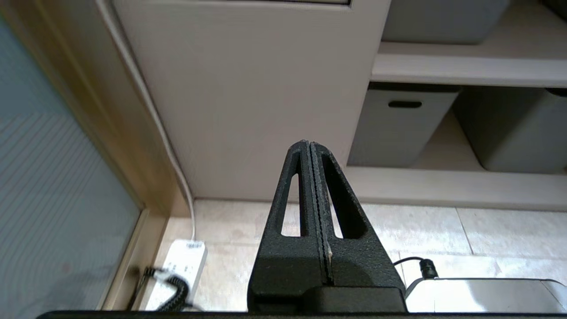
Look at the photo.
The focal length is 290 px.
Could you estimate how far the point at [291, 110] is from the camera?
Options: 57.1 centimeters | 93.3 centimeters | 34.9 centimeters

57.1 centimeters

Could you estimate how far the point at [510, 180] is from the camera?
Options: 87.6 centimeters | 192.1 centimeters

87.6 centimeters

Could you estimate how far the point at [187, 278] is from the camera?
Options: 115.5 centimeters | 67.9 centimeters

67.9 centimeters

